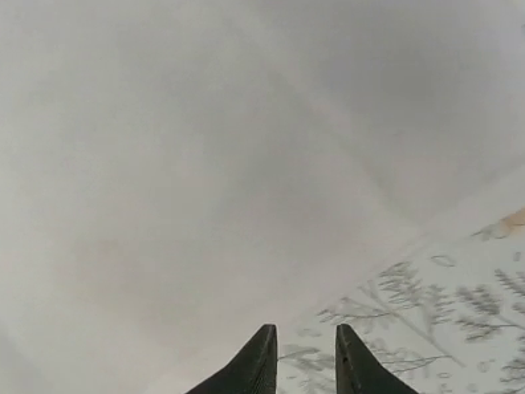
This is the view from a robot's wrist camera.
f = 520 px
How far ahead, along the approach direction, is the white cloth seen at x=157, y=147 from the gripper fingers?
A. 0.103 metres B. 0.055 metres

A

which way to nudge the arm for the white cloth seen at x=157, y=147, left or right
A. left B. right

A

